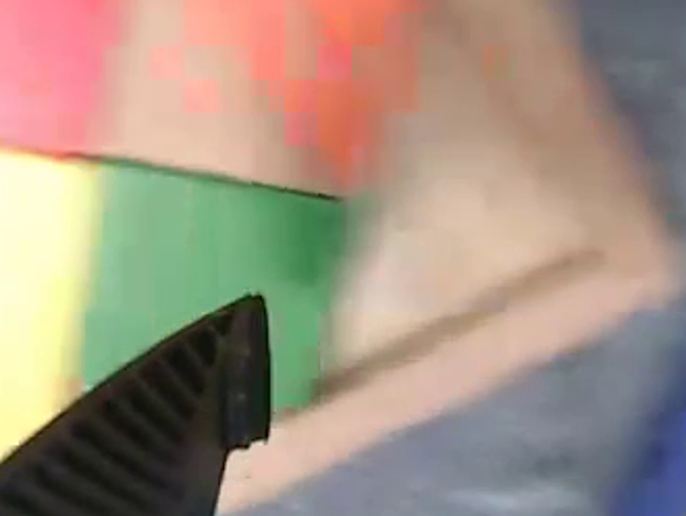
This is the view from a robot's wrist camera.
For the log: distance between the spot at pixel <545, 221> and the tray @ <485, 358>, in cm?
around 2.3cm
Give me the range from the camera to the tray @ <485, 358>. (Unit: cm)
around 14.6cm
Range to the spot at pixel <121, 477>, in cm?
around 9.5cm
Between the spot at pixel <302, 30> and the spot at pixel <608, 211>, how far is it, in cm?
around 5.0cm
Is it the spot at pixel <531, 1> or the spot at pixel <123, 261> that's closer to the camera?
the spot at pixel <531, 1>
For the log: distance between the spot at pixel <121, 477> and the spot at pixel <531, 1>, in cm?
around 7.7cm
